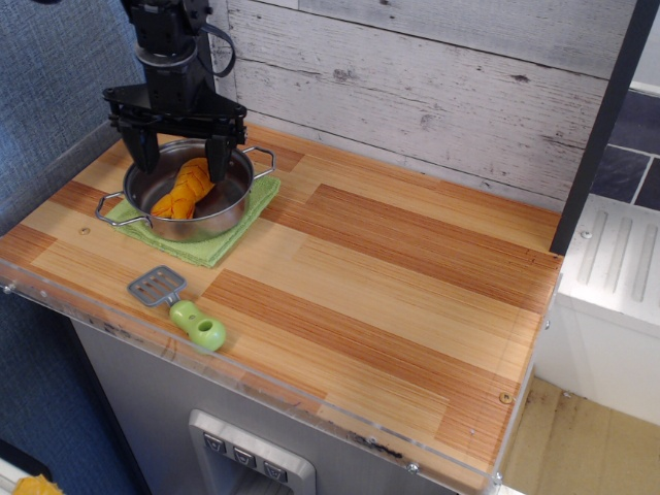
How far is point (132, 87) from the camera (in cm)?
45.3
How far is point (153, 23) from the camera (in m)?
0.386
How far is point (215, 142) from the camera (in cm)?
45.3
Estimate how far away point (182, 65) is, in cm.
40.4
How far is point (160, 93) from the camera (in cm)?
42.8
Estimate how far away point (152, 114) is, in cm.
46.2
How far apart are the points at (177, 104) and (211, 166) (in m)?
0.057
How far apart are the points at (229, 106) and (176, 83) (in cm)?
4.2
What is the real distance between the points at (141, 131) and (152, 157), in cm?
3.8
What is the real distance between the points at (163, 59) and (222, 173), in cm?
10.4
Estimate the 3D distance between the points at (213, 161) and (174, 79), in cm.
7.1
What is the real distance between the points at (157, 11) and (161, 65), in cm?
3.3
